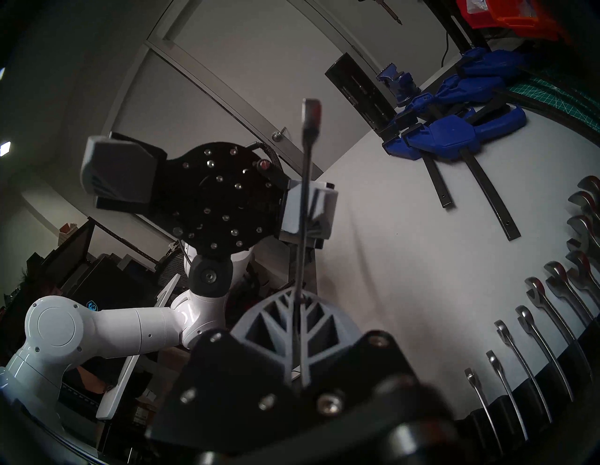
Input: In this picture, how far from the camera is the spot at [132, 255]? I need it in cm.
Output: 223.8 cm
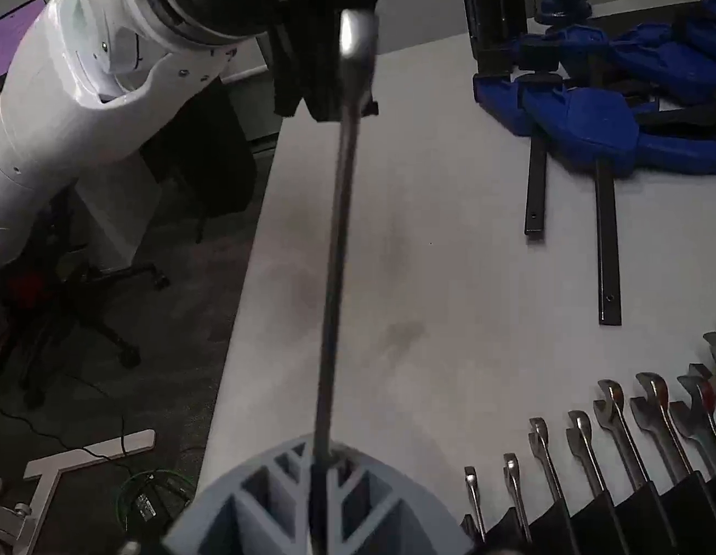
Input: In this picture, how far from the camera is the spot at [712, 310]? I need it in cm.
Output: 29.8 cm
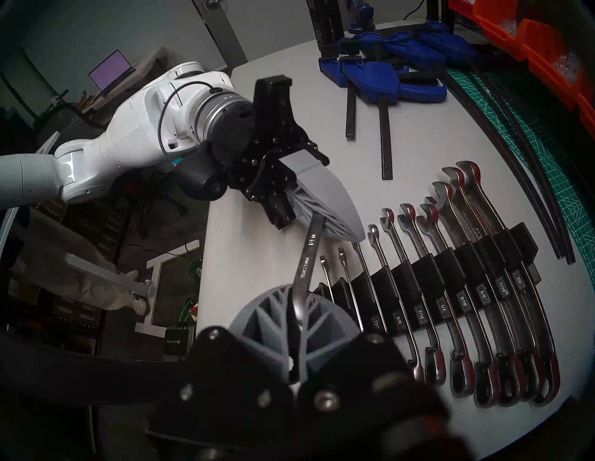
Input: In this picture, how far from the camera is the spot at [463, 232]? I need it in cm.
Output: 19.1 cm
